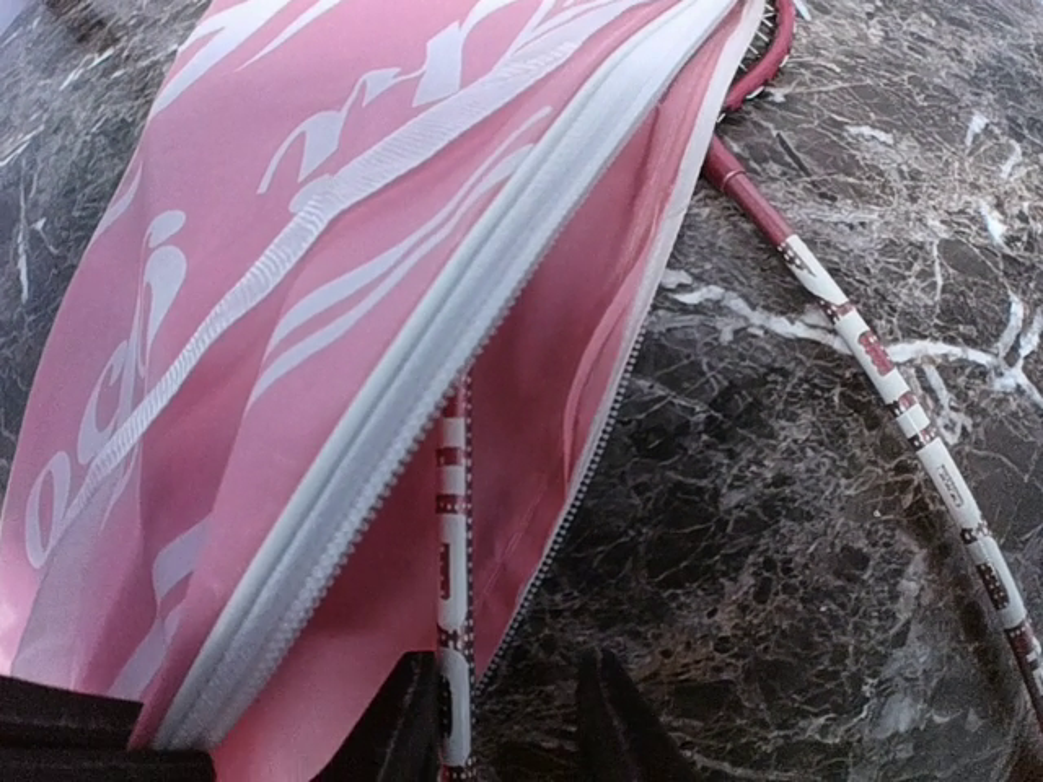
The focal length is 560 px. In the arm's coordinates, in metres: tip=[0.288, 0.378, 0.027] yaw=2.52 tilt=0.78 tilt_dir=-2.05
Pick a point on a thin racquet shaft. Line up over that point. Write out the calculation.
Thin racquet shaft: at (722, 170)
Spot straight below the gripper: (518, 663)
Gap right in the image ≈ 0.054 m
Gap up in the image ≈ 0.111 m
Image right, in the arm's axes = (cos(yaw), sin(yaw)) = (cos(2.52), sin(2.52)) = (-0.813, 0.582)
Image up, in the arm's axes = (-sin(yaw), cos(yaw)) = (-0.582, -0.813)
Move = gap right · image right + gap up · image up = 0.054 · (-0.813, 0.582) + 0.111 · (-0.582, -0.813) = (-0.109, -0.059) m
Target = tip + move = (0.288, 0.378) + (-0.109, -0.059) = (0.179, 0.319) m
Distance to move = √((-0.109)² + (-0.059)²) = 0.124 m
Lined up before moving (within 0.02 m)? 0.124 ≥ 0.02, so no
